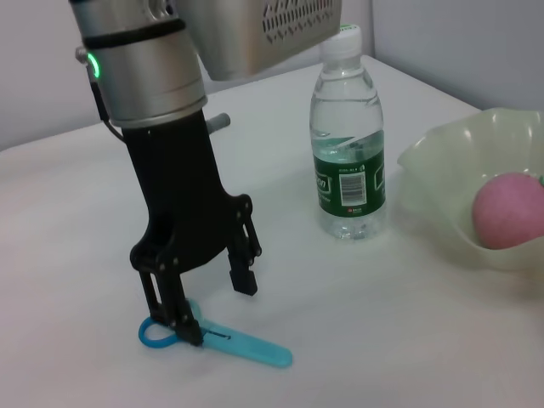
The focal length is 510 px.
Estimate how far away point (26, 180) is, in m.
0.655
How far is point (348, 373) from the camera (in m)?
0.344
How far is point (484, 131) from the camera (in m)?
0.494
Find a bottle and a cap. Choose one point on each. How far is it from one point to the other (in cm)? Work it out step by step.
Bottle: at (346, 116), depth ≈ 40.0 cm
Cap: at (344, 46), depth ≈ 37.5 cm
Offset in the image plane ≈ 4.7 cm
Depth offset = 40.0 - 37.5 = 2.5 cm
Straight-line distance = √(offset in the image plane² + depth offset²) = √(4.7² + 2.5²) = 5.3 cm
